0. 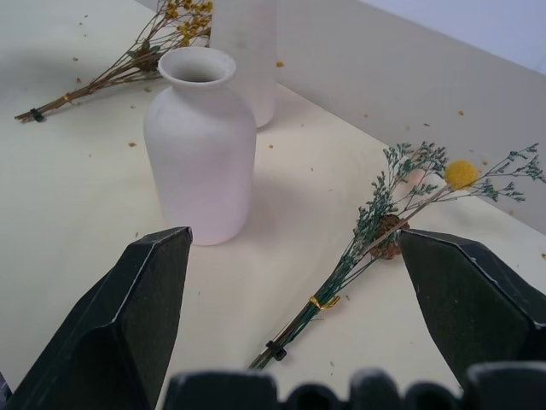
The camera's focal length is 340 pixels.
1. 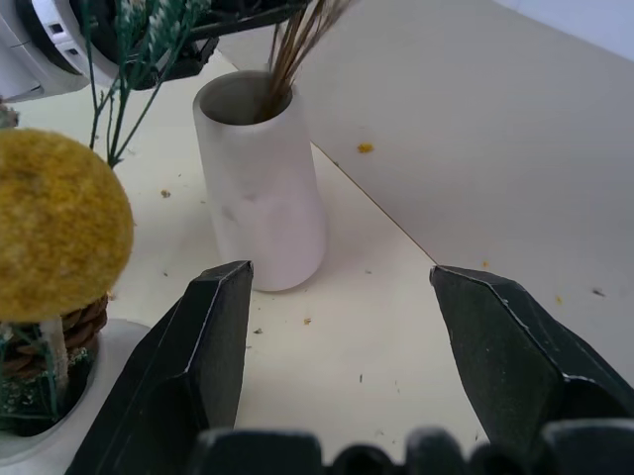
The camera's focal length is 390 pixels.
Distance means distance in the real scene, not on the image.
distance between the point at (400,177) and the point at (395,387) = 19.8 cm
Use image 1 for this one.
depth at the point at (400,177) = 37.5 cm
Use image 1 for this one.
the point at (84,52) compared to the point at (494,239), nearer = The point at (84,52)
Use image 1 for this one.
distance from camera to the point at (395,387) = 25.6 cm
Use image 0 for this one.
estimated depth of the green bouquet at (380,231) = 28.4 cm
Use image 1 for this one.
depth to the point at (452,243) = 32.8 cm
